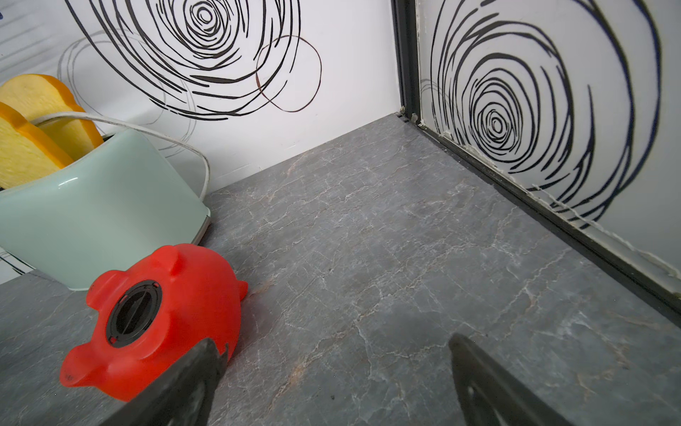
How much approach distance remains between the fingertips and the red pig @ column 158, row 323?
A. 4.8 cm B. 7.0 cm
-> A. 4.8 cm
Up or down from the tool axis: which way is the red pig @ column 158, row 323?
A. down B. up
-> A. down
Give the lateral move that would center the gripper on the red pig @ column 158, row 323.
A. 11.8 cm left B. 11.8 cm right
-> A. 11.8 cm left
